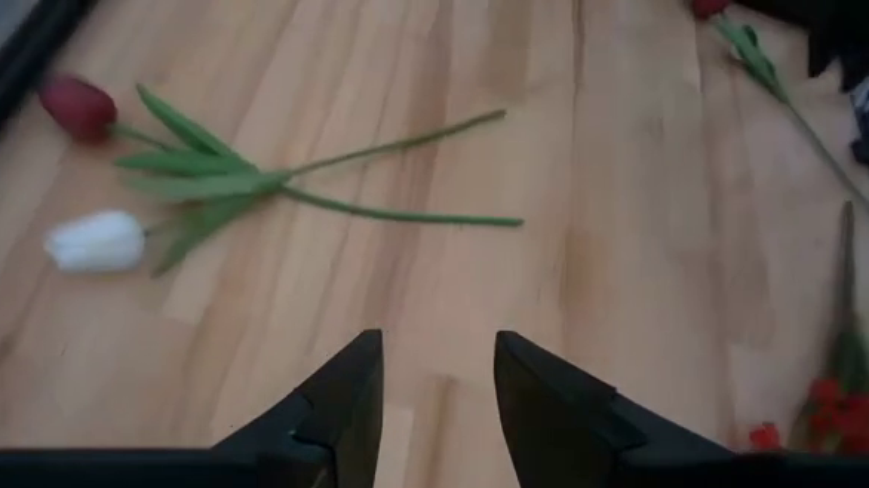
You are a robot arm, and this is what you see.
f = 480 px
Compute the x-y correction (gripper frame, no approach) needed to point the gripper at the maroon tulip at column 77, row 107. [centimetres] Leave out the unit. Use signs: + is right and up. (-21.0, 5.0)
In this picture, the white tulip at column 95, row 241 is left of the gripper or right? left
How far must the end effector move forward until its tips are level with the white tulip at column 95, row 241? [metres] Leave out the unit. 0.153
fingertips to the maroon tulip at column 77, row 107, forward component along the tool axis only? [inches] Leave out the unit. 8.3
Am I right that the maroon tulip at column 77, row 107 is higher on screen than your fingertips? yes
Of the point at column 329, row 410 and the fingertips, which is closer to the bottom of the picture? the point at column 329, row 410
